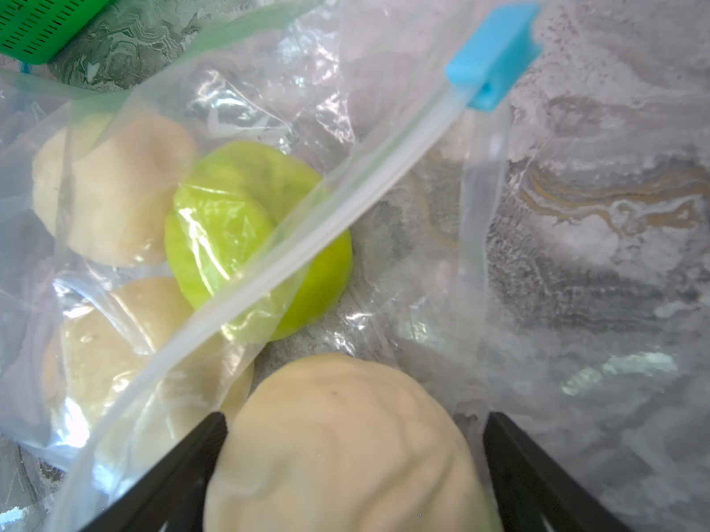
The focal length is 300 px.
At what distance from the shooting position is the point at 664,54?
103 mm

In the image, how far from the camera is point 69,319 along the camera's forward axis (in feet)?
0.409

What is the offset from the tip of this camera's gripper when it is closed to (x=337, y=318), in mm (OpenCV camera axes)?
(-9, -26, 47)

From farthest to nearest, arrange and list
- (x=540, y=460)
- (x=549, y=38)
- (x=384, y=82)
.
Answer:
1. (x=384, y=82)
2. (x=549, y=38)
3. (x=540, y=460)

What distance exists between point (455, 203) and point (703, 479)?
0.110 m

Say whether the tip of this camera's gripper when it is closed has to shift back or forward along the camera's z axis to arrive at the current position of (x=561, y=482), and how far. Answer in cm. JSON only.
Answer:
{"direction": "back", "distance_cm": 2.9}

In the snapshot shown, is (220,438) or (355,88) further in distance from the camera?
(355,88)

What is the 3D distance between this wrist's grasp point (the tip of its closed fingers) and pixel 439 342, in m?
0.049

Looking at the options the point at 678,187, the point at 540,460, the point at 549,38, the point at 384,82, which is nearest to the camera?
the point at 540,460

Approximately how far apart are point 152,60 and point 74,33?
126 mm

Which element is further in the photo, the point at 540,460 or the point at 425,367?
the point at 425,367

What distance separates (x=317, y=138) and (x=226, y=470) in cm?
14.0

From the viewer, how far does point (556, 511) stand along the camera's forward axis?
0.212ft

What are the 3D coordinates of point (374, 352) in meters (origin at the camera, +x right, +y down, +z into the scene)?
(0.009, 0.036, 0.134)

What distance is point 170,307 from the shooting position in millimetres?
114

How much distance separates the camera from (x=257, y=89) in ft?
0.591

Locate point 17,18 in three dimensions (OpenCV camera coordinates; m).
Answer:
(-0.284, -0.194, 0.246)

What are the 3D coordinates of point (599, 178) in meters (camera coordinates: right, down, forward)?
(0.088, -0.029, 0.108)

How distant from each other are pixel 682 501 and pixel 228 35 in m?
0.298

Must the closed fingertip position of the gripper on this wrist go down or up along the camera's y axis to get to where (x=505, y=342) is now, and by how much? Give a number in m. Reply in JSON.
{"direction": "up", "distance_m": 0.022}

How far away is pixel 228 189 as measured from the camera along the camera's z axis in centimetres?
9.9

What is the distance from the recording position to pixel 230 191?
0.323 feet

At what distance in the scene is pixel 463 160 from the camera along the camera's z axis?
127 mm

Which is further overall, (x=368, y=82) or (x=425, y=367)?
(x=368, y=82)

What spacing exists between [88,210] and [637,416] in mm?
212

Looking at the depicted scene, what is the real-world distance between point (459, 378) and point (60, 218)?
185 mm

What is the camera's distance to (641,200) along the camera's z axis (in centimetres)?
10.2
